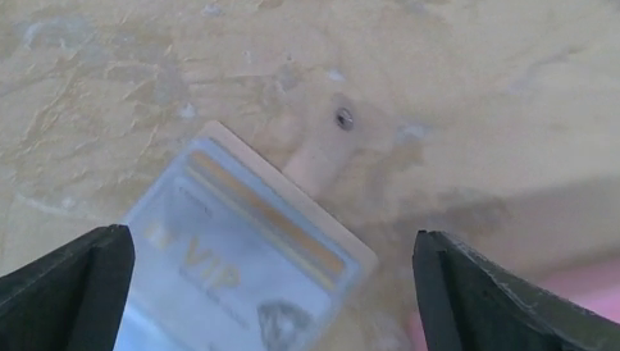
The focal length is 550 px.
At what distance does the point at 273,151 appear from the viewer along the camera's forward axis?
270 millimetres

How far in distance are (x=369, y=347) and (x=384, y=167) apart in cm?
8.7

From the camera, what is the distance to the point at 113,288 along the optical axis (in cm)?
13.4

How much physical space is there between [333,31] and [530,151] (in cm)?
12.4

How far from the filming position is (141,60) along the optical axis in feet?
0.869

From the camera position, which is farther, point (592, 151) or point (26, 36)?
point (592, 151)

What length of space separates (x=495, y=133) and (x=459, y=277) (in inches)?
7.88

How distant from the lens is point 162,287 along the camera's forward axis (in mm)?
249

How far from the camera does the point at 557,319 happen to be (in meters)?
0.087

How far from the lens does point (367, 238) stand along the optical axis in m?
0.272

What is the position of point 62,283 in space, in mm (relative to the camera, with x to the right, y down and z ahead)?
(-47, 21, 105)

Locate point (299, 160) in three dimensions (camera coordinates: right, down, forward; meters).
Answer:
(-0.006, -0.008, 0.272)

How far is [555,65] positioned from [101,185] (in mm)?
250

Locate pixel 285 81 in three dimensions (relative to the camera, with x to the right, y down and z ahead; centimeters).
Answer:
(-1.3, -4.8, 27.7)

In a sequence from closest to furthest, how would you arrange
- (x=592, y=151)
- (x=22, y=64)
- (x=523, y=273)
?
(x=22, y=64) → (x=523, y=273) → (x=592, y=151)

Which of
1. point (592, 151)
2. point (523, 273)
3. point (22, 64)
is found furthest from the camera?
point (592, 151)

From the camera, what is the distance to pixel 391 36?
293mm

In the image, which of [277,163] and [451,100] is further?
[451,100]

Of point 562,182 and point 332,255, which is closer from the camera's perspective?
point 332,255

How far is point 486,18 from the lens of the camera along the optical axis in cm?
30.7

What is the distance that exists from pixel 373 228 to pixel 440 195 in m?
0.040

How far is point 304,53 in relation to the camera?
0.282 m

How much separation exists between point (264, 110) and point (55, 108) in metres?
0.098
